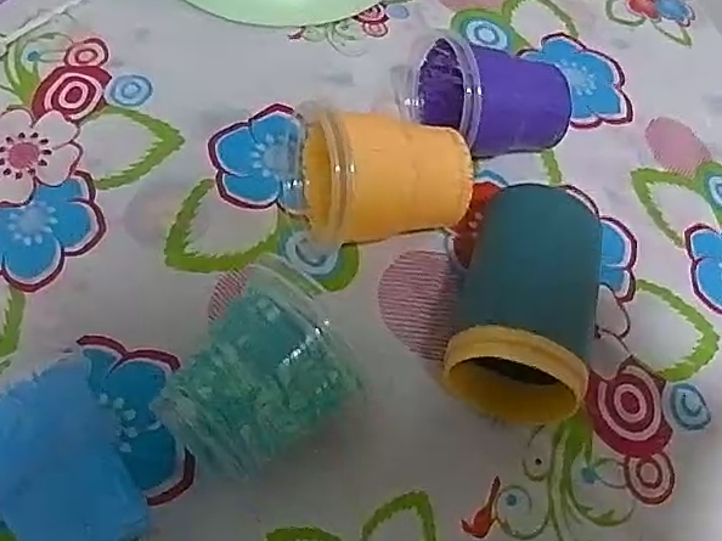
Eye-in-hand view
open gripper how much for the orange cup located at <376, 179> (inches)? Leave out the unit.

2.4

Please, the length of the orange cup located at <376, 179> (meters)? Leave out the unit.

0.089

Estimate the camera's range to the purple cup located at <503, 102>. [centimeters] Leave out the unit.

37.1

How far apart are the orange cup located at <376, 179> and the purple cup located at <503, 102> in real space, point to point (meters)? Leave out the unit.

0.101

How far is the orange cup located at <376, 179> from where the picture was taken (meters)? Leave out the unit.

0.334

